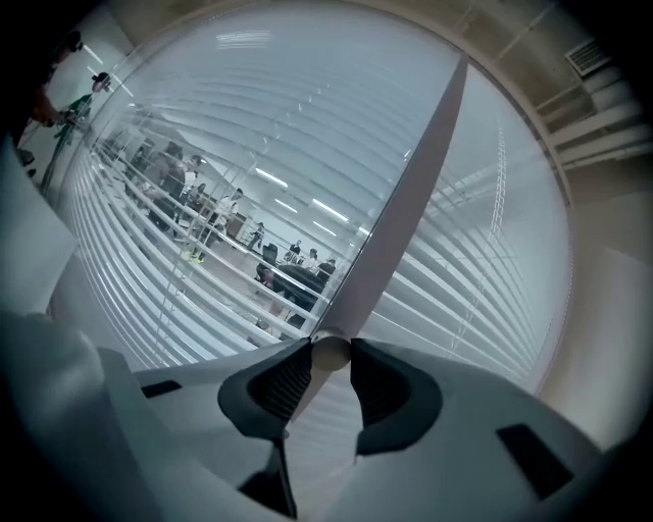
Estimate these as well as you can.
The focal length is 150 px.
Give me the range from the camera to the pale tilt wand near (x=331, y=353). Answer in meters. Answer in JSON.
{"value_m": 0.092}
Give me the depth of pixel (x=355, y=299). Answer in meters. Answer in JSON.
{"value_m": 0.108}
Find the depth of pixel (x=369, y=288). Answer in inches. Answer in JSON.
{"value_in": 4.3}
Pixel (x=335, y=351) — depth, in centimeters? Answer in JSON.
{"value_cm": 9.2}
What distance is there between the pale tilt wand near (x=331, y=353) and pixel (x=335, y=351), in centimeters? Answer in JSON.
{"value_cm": 0.3}
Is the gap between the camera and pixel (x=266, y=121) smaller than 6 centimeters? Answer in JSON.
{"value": false}
